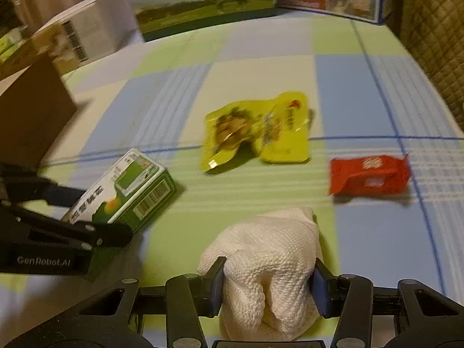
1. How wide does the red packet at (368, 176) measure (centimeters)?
3.2 centimeters
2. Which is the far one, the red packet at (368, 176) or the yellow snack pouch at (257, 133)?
the yellow snack pouch
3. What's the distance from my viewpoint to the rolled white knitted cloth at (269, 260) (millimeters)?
119 millimeters
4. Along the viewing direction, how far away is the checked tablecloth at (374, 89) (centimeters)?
29.7 centimeters
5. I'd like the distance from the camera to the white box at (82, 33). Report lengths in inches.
15.9 inches
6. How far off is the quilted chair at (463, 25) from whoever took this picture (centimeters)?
43.7 centimeters
